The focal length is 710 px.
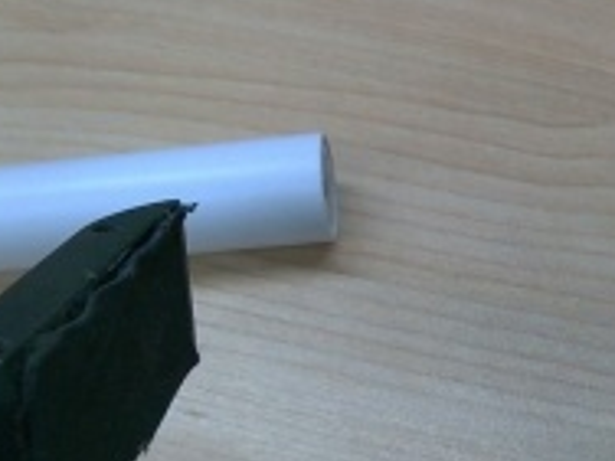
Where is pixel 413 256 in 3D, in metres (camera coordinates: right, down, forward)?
(0.026, 0.006, 0.168)

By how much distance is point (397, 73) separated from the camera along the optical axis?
0.199 m

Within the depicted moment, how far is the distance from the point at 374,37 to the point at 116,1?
87mm

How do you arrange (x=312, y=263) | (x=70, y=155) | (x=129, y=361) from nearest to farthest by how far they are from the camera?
(x=129, y=361), (x=312, y=263), (x=70, y=155)

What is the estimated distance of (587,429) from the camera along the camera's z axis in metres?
0.140

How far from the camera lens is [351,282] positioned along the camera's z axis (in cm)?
16.8

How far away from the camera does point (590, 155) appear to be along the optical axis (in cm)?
17.3

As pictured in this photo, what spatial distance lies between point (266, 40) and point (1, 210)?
0.086 metres

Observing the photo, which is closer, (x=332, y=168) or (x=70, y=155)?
(x=332, y=168)

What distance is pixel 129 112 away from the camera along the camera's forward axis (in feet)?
0.689

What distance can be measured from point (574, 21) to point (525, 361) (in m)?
0.106

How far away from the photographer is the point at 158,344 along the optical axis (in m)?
0.089

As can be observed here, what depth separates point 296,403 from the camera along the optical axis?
0.157 meters

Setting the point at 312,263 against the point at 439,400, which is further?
the point at 312,263

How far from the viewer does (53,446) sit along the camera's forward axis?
0.069m

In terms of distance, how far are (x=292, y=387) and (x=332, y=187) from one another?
0.156ft

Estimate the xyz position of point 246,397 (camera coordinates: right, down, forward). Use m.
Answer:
(-0.012, 0.036, 0.160)
